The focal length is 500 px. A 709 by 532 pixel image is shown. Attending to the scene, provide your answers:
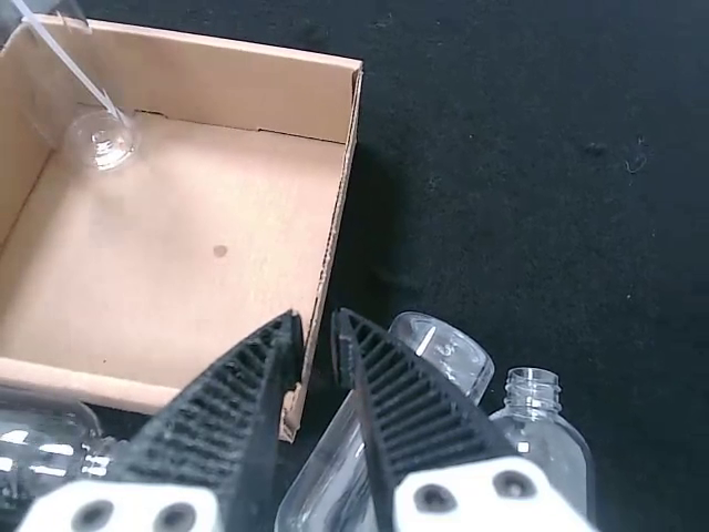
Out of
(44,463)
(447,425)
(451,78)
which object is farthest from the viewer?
(451,78)

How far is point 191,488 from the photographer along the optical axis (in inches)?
3.10

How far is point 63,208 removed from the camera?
0.236m

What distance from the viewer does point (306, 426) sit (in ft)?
0.654

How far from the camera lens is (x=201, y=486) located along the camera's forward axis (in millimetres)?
82

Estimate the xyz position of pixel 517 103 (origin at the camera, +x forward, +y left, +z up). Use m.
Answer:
(0.266, -0.090, 0.082)

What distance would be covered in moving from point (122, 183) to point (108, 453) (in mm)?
128

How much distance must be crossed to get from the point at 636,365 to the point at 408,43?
20.0cm

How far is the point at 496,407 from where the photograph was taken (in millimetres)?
201

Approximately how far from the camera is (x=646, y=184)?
24.6cm

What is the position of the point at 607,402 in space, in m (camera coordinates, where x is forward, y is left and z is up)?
(0.205, -0.105, -0.058)

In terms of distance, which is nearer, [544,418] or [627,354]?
[544,418]

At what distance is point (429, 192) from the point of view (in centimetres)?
24.4

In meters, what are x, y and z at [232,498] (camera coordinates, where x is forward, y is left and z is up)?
(0.079, 0.018, -0.037)

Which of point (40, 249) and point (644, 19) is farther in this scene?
point (644, 19)

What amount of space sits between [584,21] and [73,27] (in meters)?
0.264

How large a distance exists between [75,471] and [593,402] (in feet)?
0.632

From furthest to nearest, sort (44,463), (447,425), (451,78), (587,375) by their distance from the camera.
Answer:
(451,78) > (587,375) > (44,463) > (447,425)

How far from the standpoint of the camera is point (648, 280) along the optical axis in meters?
0.226

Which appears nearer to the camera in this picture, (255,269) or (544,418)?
(544,418)

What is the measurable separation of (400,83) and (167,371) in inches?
7.31

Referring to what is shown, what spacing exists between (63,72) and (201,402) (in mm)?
176

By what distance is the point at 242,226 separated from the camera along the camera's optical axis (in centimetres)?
23.3
